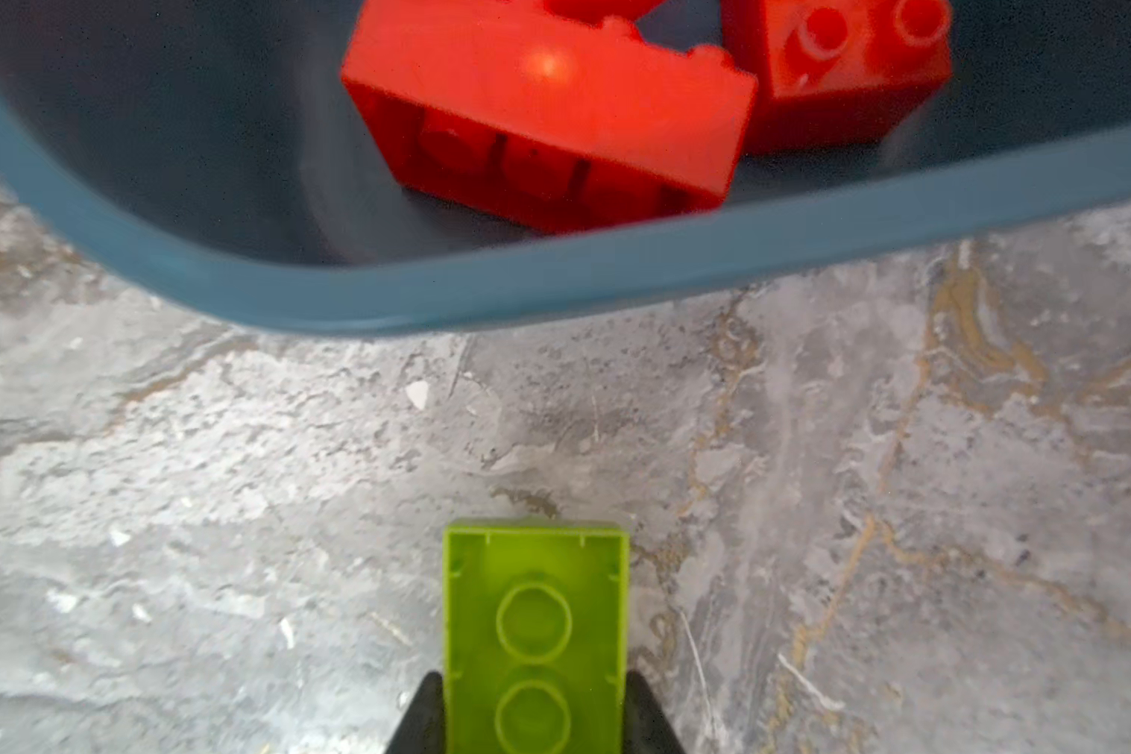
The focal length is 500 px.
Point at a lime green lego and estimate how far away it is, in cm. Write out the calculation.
Location: (534, 580)
Opposite edges: (445, 696), (623, 697)
Apparent span = sqrt((623 - 445)^2 + (697 - 696)^2) = 178 px
Physical span: about 3.0 cm
Depth = focal length * physical span / apparent span = 500 * 3.0 / 178 = 8.4 cm
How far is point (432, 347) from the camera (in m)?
0.113
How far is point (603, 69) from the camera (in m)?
0.077
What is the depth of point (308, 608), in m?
0.113
